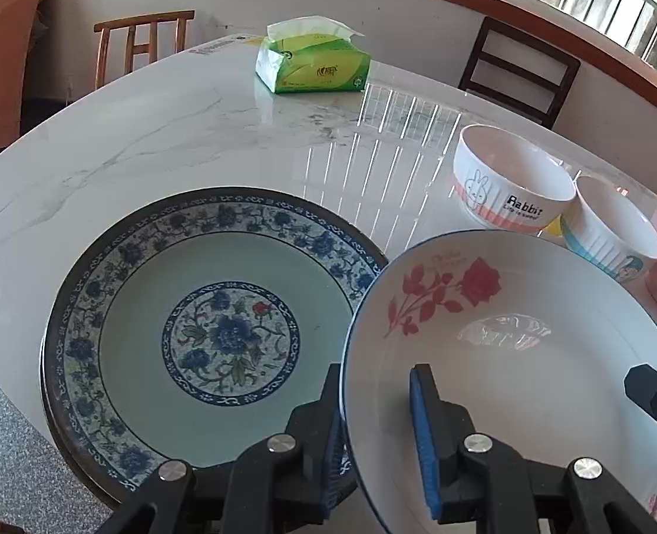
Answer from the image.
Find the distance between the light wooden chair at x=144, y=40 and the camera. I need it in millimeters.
1072mm.
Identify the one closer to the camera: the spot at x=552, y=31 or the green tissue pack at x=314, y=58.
The green tissue pack at x=314, y=58, by the look of it.
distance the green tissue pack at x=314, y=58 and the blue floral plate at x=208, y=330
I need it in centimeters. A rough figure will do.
Estimated: 36cm.
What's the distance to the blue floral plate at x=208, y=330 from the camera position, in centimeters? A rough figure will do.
About 18cm from the camera.
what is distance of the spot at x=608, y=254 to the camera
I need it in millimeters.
229mm, roughly.
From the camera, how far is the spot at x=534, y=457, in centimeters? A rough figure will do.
Depth: 11cm.
